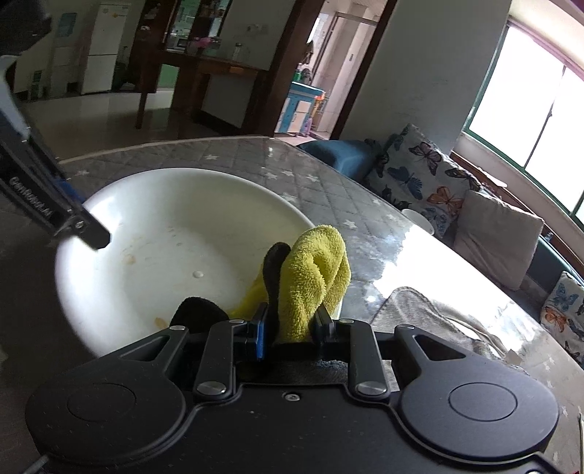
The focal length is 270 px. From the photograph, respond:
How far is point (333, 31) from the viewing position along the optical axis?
3046 millimetres

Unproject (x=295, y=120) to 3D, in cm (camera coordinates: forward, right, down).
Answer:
(312.4, 4.6, -149.6)

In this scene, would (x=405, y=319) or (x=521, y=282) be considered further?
(x=521, y=282)

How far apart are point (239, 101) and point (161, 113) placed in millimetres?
1041

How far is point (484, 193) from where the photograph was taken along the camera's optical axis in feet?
4.306

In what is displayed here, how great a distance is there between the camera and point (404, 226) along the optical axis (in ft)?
1.585

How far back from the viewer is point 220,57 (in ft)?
6.650

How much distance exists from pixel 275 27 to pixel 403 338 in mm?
2601

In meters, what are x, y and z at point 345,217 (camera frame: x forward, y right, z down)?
(0.420, 0.082, -0.039)

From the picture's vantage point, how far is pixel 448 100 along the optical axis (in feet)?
4.609

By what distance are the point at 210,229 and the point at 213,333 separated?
198mm

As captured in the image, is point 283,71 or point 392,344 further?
point 283,71

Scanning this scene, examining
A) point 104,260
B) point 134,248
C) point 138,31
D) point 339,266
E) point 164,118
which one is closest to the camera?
point 339,266

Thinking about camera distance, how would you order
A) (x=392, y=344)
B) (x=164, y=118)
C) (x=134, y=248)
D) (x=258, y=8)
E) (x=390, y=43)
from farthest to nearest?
1. (x=164, y=118)
2. (x=258, y=8)
3. (x=390, y=43)
4. (x=134, y=248)
5. (x=392, y=344)

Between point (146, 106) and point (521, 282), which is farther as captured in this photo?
point (146, 106)

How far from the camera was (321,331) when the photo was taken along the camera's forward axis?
0.101 m

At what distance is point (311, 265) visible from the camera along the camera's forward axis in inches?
5.20

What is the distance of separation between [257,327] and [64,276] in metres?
0.145

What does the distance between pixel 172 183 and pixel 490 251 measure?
162.9 cm

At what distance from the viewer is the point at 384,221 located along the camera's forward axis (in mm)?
465

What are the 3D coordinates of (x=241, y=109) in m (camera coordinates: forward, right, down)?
(2.309, -0.472, -1.232)

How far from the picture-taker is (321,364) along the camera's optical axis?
0.319 ft

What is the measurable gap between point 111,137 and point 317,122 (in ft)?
9.351
